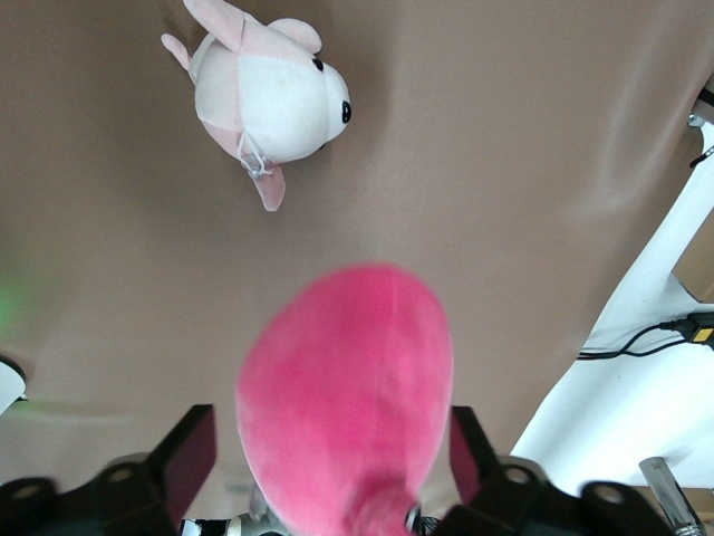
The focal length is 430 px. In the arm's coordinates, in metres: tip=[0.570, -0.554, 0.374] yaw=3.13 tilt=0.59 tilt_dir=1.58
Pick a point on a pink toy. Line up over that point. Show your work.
Pink toy: pixel (343, 388)
Spot straight below the gripper: (332, 436)
Gap right in the image: about 0.004 m
Gap up in the image: about 0.000 m
Image right, in the arm's axes = (cos(yaw), sin(yaw)) = (cos(3.13), sin(3.13)) = (-1.000, 0.012)
Image up, in the arm's axes = (-sin(yaw), cos(yaw)) = (-0.012, -1.000)
Move = gap right * image right + gap up * image up = 0.004 * (-1.000, 0.012) + 0.000 * (-0.012, -1.000) = (-0.004, 0.000) m
New position = tip + move = (0.570, -0.554) + (-0.004, 0.000) = (0.566, -0.554) m
Distance to move = sqrt((-0.004)^2 + 0.000^2) = 0.004 m
Lined up before moving (within 0.02 m)? 0.004 < 0.02, so yes
